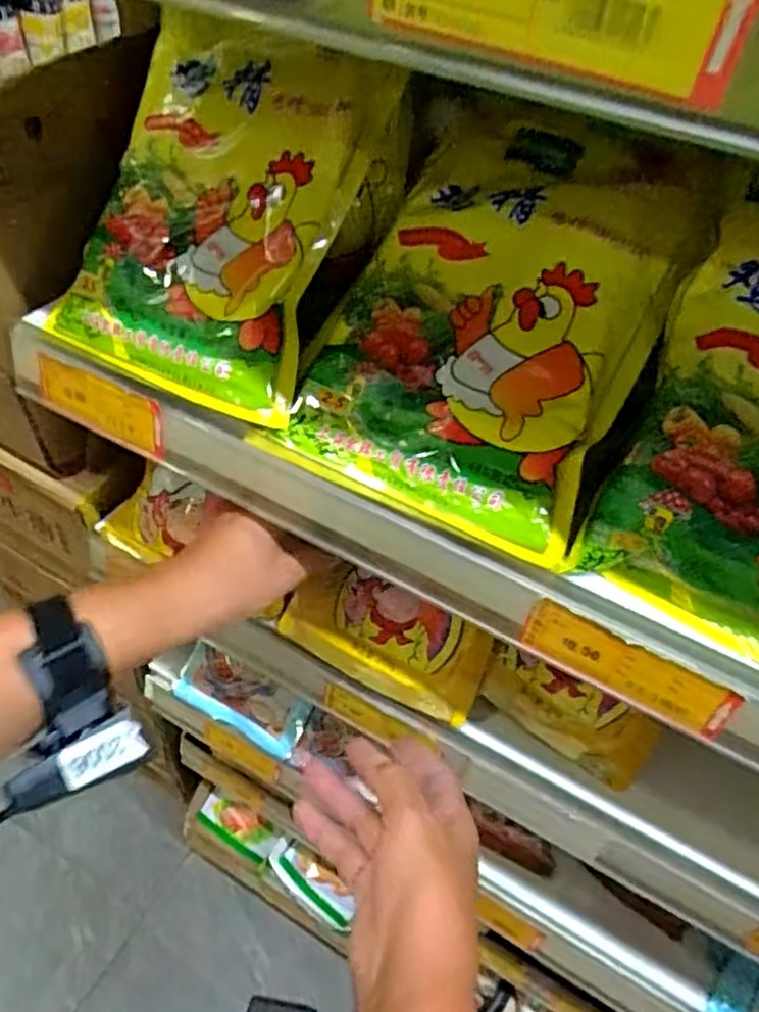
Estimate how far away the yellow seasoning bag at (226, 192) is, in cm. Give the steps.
Edge pixels: (304, 44), (174, 395)
Physical span ≈ 21.6 cm
Apparent span = √((304 − 174)² + (395 − 44)²) = 374 px
Focal length ≈ 710 px
Distance = focal length × physical span ÷ apparent span = 710 × 21.6 ÷ 374 = 41.0 cm
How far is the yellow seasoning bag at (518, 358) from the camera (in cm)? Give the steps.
Edge pixels: (585, 118), (403, 507)
Physical span ≈ 23.6 cm
Apparent span = √((585 − 403)² + (507 − 118)²) = 429 px
Distance = focal length × physical span ÷ apparent span = 710 × 23.6 ÷ 429 = 39.1 cm
